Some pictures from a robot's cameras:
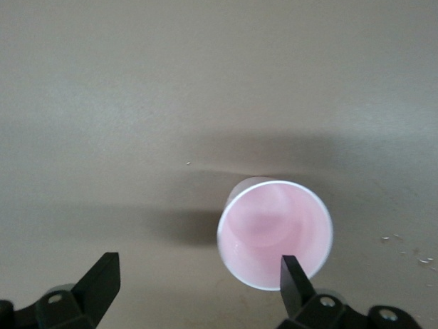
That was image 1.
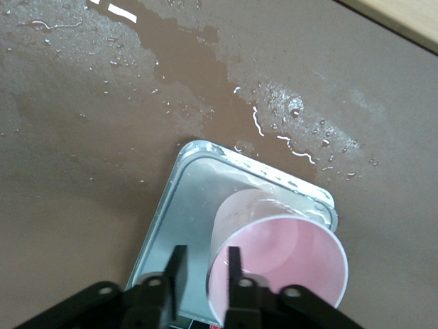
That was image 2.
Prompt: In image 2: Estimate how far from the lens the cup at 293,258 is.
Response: Estimated at 21.7 cm.

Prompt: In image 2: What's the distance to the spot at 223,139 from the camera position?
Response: 24.3 cm, roughly.

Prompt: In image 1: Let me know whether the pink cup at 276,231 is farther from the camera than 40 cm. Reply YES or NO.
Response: NO

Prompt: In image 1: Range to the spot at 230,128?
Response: Close to 25.7 cm.

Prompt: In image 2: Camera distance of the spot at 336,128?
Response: 24.6 cm or so.

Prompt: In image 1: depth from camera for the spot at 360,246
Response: Close to 27.3 cm.

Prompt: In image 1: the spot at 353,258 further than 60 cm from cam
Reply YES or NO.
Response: NO

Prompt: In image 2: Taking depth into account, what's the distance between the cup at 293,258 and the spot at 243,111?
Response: ~12.9 cm

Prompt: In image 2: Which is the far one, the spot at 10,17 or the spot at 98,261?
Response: The spot at 98,261 is further.

